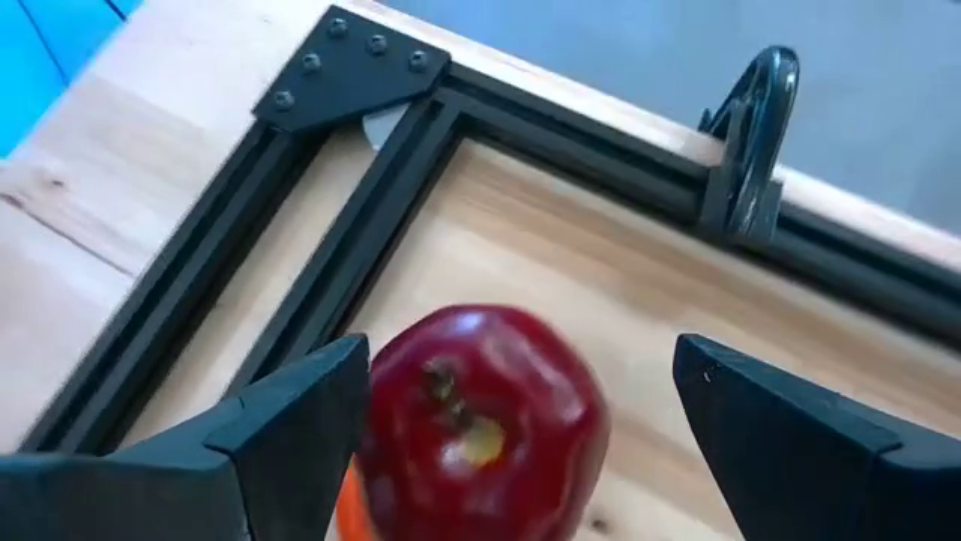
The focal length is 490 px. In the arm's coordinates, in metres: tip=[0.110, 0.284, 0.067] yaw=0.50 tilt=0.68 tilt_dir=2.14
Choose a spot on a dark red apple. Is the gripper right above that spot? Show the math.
Dark red apple: pixel (481, 421)
Where the gripper would land: (528, 360)
Error right in the image: about -0.011 m
Error up in the image: about -0.013 m
Image right, in the arm's axes = (cos(yaw), sin(yaw)) = (cos(0.50), sin(0.50)) = (0.878, 0.479)
Image up, in the arm's axes = (-sin(yaw), cos(yaw)) = (-0.479, 0.878)
Move = error right * image right + error up * image up = -0.011 * (0.878, 0.479) + (-0.013) * (-0.479, 0.878) = (-0.003, -0.017) m
New position = tip + move = (0.110, 0.284) + (-0.003, -0.017) = (0.107, 0.267) m
Distance to move = sqrt((-0.003)^2 + (-0.017)^2) = 0.017 m
Lined up (within 0.02 m)? 0.017 < 0.02, so yes
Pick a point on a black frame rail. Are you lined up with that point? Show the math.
Black frame rail: pixel (379, 191)
Where the gripper would land: (528, 360)
Error right in the image: about -0.054 m
Error up in the image: about 0.074 m
Image right, in the arm's axes = (cos(yaw), sin(yaw)) = (cos(0.50), sin(0.50)) = (0.878, 0.479)
Image up, in the arm's axes = (-sin(yaw), cos(yaw)) = (-0.479, 0.878)
Move = error right * image right + error up * image up = -0.054 * (0.878, 0.479) + 0.074 * (-0.479, 0.878) = (-0.083, 0.039) m
New position = tip + move = (0.110, 0.284) + (-0.083, 0.039) = (0.027, 0.323) m
Distance to move = sqrt((-0.083)^2 + 0.039^2) = 0.092 m
Lined up (within 0.02 m)? 0.092 >= 0.02, so no
